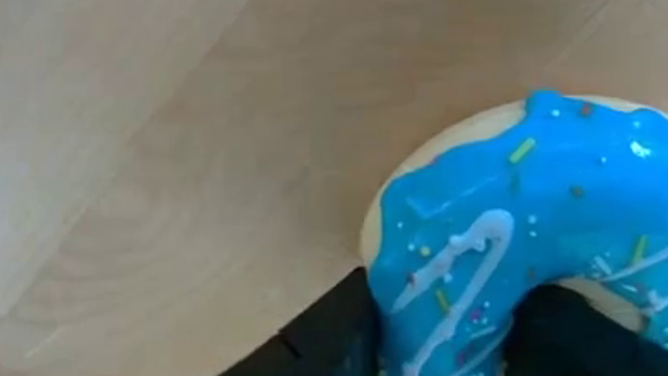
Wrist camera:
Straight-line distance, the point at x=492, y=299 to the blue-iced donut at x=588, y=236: 0.7 in.
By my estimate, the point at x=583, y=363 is 2.5 in from the camera.
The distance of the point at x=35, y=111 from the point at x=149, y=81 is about 0.9 in.
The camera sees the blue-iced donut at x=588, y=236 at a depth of 3.0 in.
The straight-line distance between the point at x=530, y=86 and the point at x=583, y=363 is 2.3 in.
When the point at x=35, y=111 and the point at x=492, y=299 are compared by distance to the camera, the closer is the point at x=492, y=299.
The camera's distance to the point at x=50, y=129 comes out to 4.2 in.
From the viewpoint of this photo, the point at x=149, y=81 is 4.1 in away.
